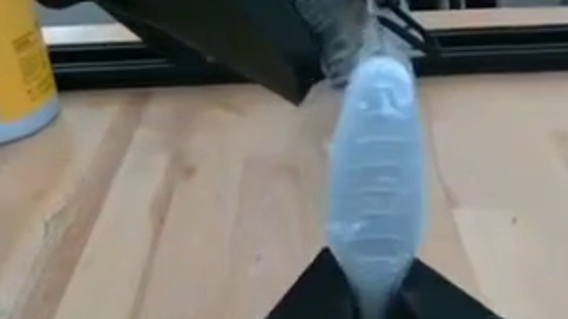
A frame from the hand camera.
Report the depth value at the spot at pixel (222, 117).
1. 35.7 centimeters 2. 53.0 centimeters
2
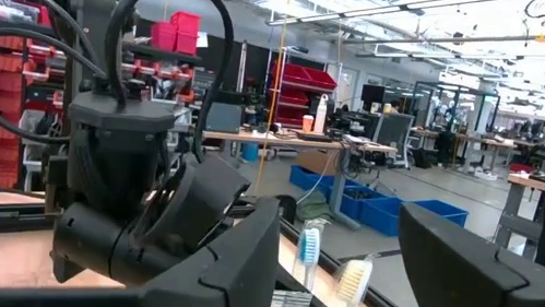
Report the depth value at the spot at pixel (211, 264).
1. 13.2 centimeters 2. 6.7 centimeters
2
